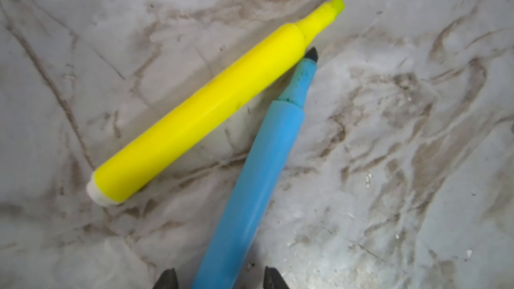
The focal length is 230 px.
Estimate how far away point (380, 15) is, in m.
0.11
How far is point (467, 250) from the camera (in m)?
0.11
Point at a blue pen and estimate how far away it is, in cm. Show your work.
Location: (216, 277)
Endpoints: (233, 190), (267, 204)
Apparent size = sqrt((267 - 233)**2 + (204 - 190)**2) = 37 px
True size ~ 1.4 cm
Depth = focal length * true size / apparent size = 230 * 1.4 / 37 = 8.7 cm
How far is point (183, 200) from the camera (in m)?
0.10
